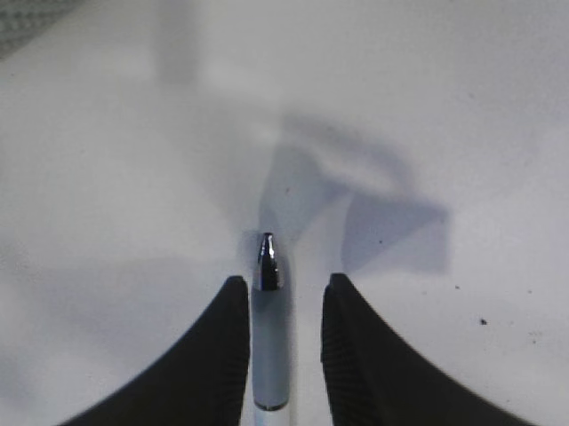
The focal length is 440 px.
Of the spot at <292, 66> and the spot at <197, 366>, the one farther from the camera is the spot at <292, 66>.
The depth of the spot at <9, 141> is 134 millimetres.
A straight line from the spot at <163, 144> to the spot at <9, 141> would be 48 millimetres long.
The spot at <163, 144> is at a depth of 130 millimetres.
From where the picture was taken, the spot at <44, 392> is about 156 millimetres away.
Of the spot at <549, 220> and the spot at <12, 33>, the shallower in depth is the spot at <12, 33>.
The 3D distance between the spot at <44, 392> and the spot at <292, 66> comes to 142 millimetres.
